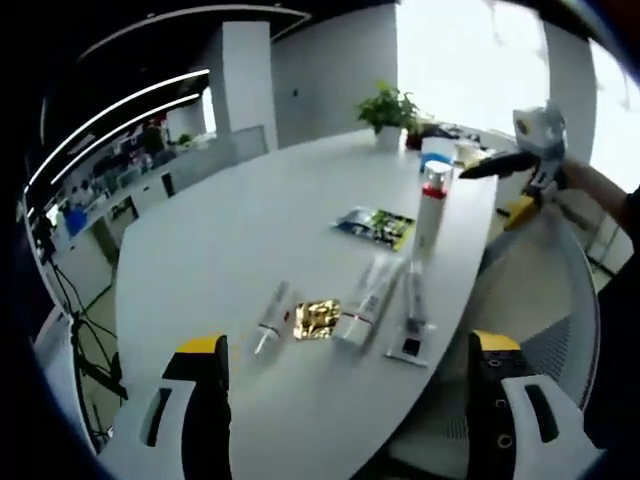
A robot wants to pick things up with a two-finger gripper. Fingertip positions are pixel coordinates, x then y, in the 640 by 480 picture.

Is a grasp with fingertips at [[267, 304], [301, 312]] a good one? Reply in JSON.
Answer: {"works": true}

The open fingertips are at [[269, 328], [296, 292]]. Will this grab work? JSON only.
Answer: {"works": false, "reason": "finger_hits_object"}

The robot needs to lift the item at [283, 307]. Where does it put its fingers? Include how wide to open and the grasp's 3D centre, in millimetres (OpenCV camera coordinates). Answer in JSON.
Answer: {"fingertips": [[260, 311], [303, 317]], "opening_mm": 67, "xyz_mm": [-86, 97, 282]}

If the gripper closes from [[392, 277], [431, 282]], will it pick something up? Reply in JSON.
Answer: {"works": true}

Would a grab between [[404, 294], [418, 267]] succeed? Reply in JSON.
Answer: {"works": false, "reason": "finger_hits_object"}

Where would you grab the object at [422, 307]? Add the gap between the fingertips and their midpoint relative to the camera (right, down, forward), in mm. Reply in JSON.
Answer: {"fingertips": [[398, 294], [427, 295]], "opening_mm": 45, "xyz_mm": [107, 72, 296]}

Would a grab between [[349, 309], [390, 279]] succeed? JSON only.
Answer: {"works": false, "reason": "too_narrow"}

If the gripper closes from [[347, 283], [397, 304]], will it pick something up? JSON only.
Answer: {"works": true}

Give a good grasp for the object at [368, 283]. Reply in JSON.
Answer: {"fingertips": [[351, 287], [392, 301]]}

